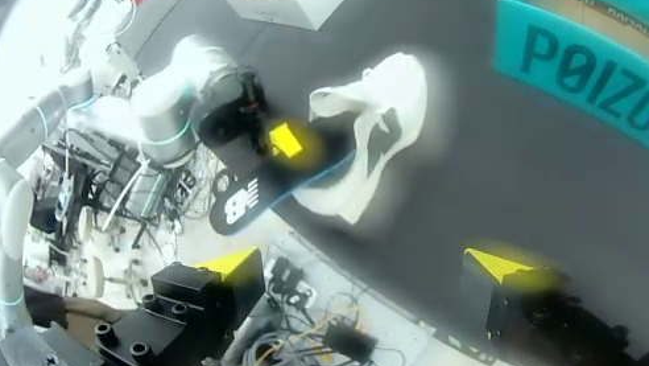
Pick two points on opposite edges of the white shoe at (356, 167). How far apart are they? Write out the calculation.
Real span ≈ 22.2 cm
Edges: (347, 220), (374, 69)
Apparent span = sqrt((374 - 347)^2 + (220 - 69)^2) = 153 px
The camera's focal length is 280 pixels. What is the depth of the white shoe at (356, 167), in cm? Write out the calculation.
Distance from the camera = focal length * real span / apparent span = 280 * 22.2 / 153 = 40.6 cm
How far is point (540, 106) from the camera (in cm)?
37.6
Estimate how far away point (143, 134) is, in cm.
35.2
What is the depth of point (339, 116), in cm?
37.2
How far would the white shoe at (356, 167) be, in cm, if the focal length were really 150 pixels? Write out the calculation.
Distance from the camera = focal length * real span / apparent span = 150 * 22.2 / 153 = 21.8 cm
